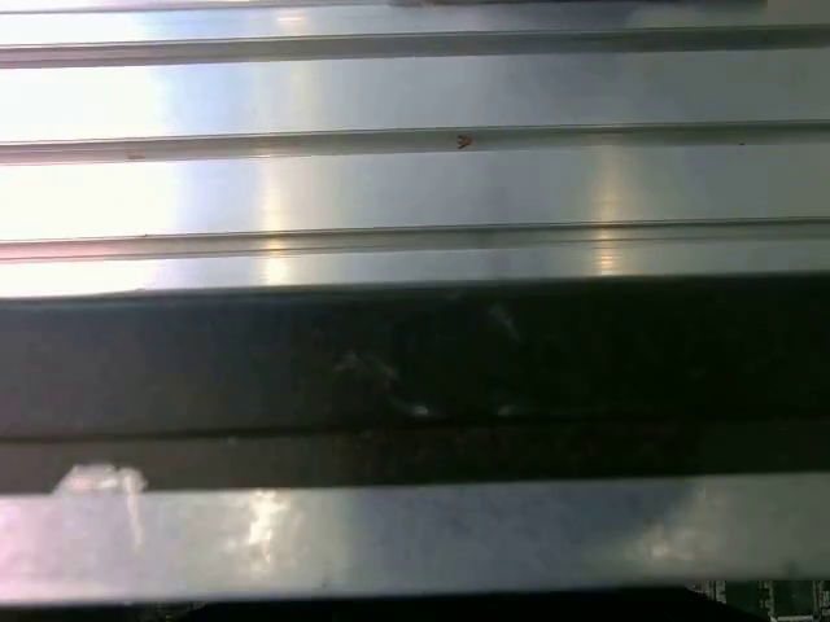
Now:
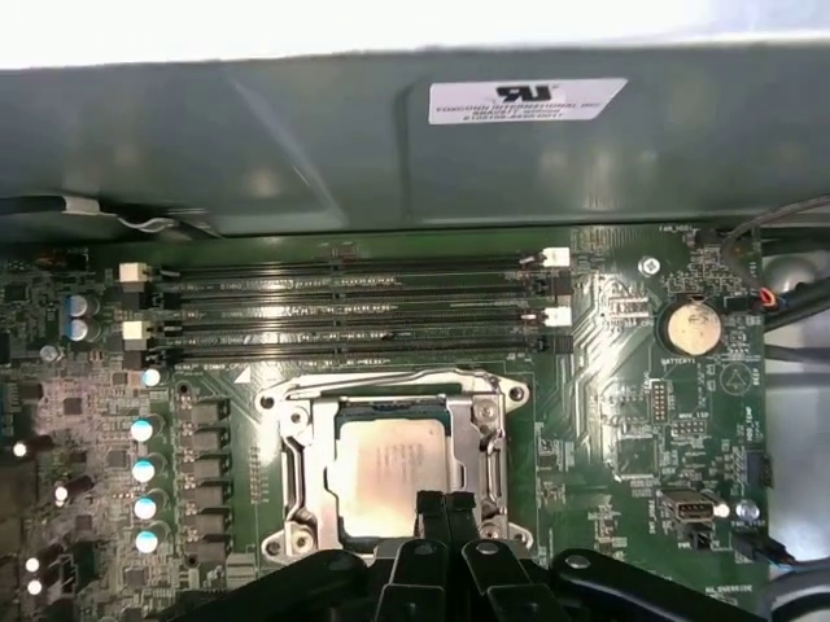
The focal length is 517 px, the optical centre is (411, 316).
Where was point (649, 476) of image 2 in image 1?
[809, 620]
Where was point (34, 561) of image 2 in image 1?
out of view
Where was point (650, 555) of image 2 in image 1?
out of view
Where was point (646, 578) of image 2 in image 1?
on the gripper
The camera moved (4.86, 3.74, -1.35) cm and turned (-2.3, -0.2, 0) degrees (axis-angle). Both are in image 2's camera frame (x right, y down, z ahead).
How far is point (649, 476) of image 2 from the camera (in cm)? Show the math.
Match in image 1: (809, 620)
Lens distortion: small
Corrected for the turn = (809, 620) rotated by (2.3, 0.2, 0) degrees = (803, 593)
Parallax in x = 803 - 649 = 154 px
Pixels from centre = 803 - 411 = 392 px
Depth = (focal length * move right - pixels from centre * move ahead) / parallax = (517 * 4.86 - 392 * (-1.35)) / 154 = (2512.62 - (-529.2)) / 154 = 3041.82 / 154 = 19.8 cm
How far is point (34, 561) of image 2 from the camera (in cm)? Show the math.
Match in image 1: out of view, so can't triangulate
Depth by eye: about 18.4 cm
